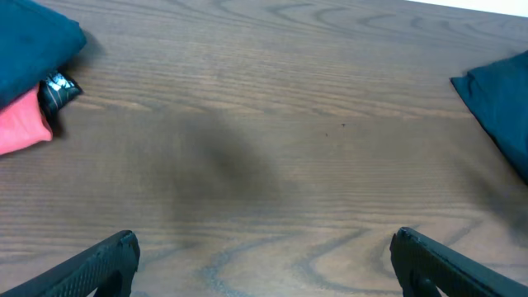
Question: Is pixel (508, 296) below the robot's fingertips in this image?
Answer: Yes

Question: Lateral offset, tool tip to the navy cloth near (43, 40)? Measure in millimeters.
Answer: Left 254 millimetres

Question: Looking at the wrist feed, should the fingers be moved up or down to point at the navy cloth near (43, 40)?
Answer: Up

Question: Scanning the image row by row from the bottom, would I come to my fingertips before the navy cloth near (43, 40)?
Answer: Yes

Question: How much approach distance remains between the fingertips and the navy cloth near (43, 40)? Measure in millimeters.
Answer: Approximately 255 millimetres

